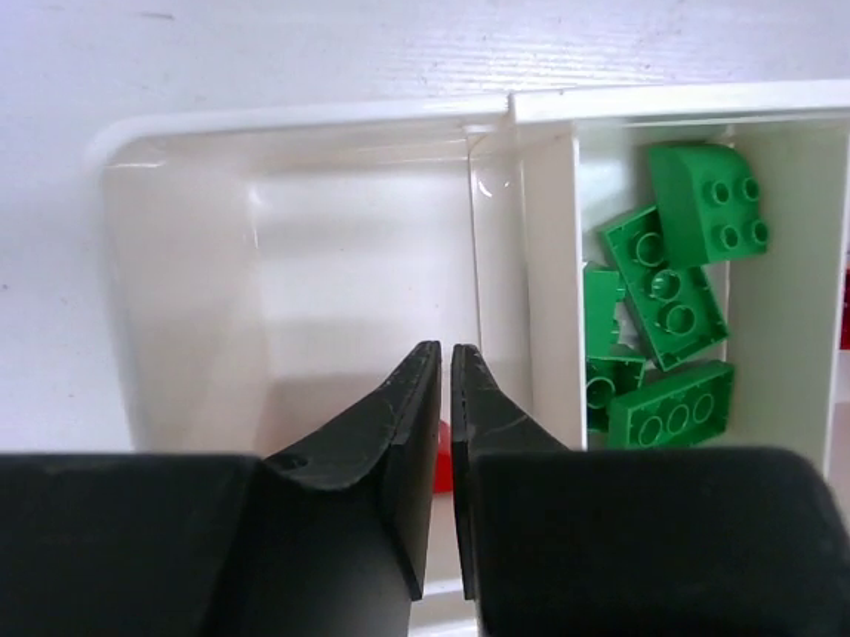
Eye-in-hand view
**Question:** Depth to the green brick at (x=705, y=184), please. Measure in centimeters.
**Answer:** 20.5 centimeters.

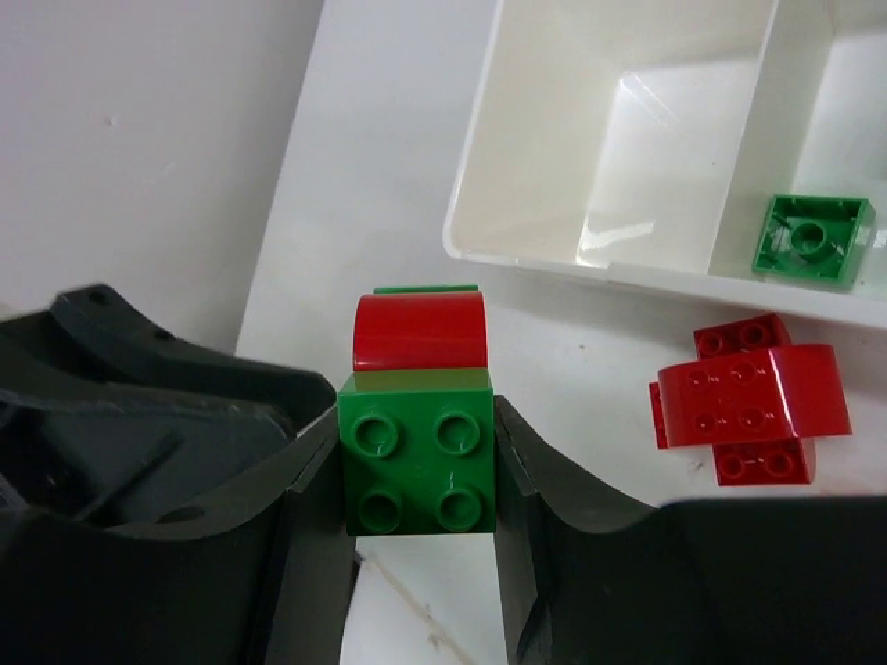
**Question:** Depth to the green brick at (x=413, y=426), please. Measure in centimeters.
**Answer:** 11.2 centimeters.

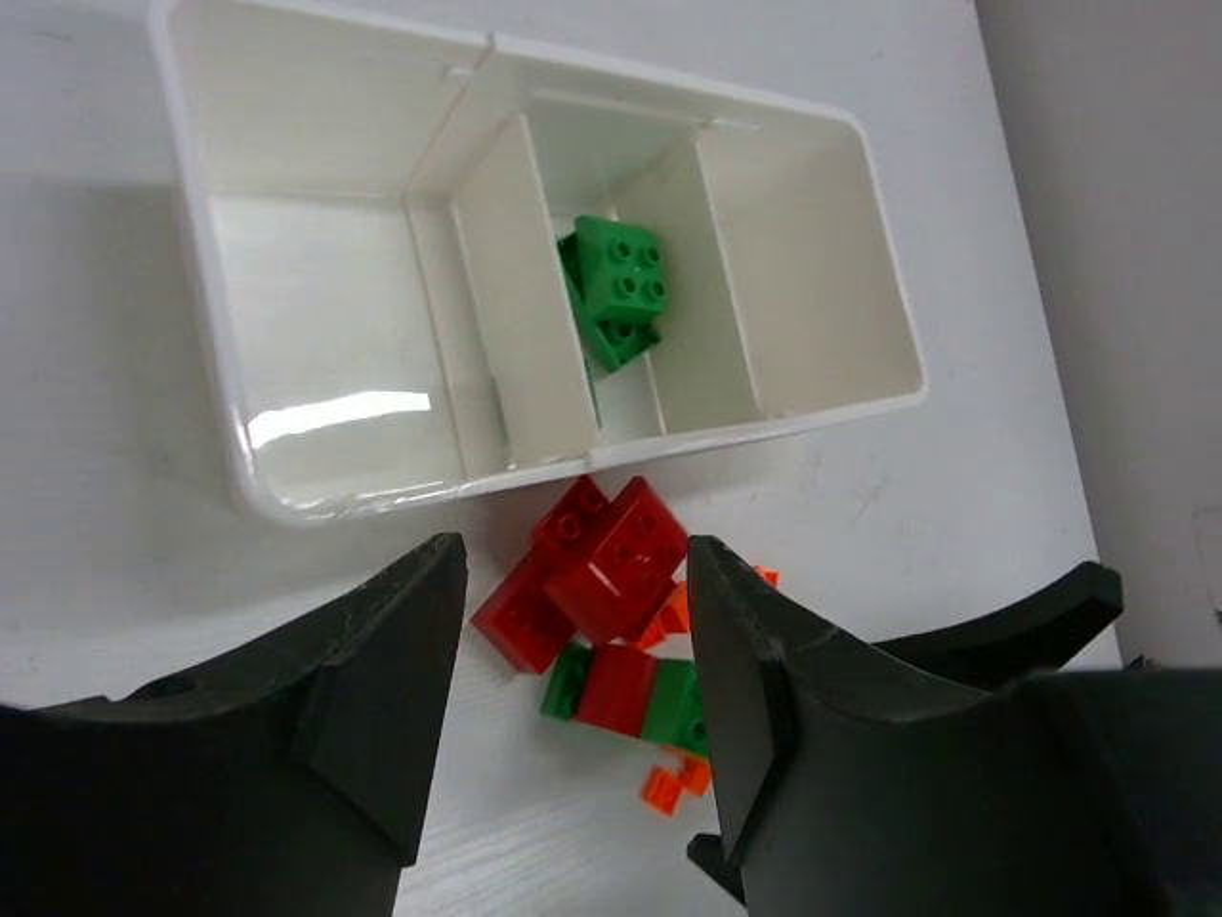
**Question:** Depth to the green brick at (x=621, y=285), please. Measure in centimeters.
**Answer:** 31.7 centimeters.

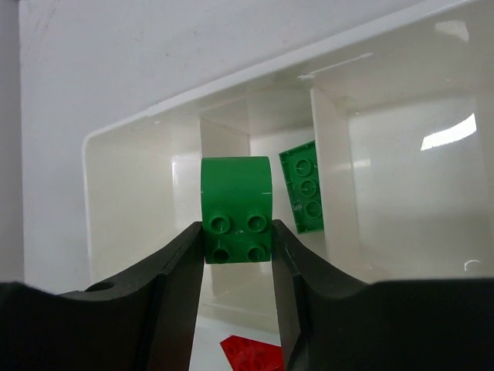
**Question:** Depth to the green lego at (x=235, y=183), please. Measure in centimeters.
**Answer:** 13.3 centimeters.

